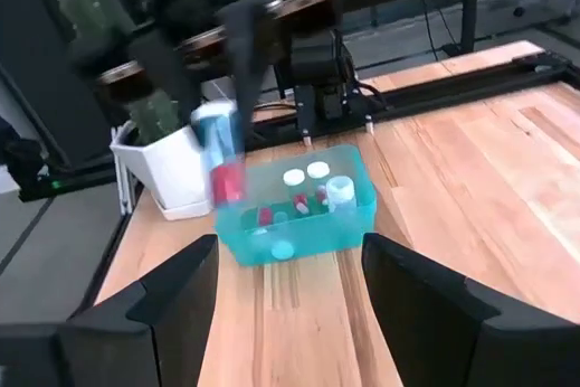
(1) Does the teal bin at (322, 232) have a width larger than 8cm?
Solution: yep
(2) what move in the camera's directions, left/right, up/down and forward/back, gets the white cap at (294, 176) to where the teal bin at (322, 232) is? (in cm) Count right and down and forward as positive.
Solution: (2.6, 6.4, -5.8)
